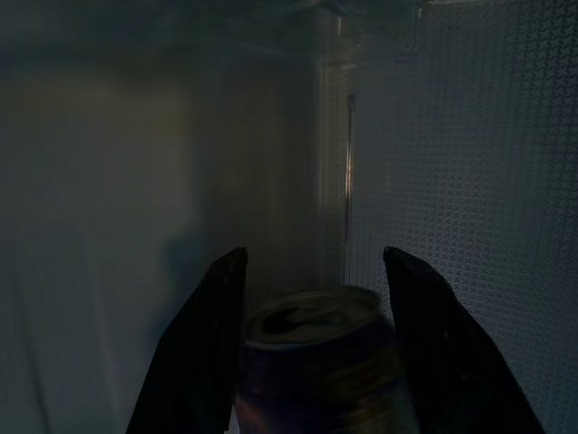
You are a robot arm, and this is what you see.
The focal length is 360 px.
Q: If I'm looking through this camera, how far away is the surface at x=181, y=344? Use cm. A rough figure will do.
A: Maybe 7 centimetres.
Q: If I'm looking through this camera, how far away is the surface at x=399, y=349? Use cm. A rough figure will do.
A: Maybe 9 centimetres.
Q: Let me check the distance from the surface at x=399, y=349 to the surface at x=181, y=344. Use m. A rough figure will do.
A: Around 0.06 metres, point to point.
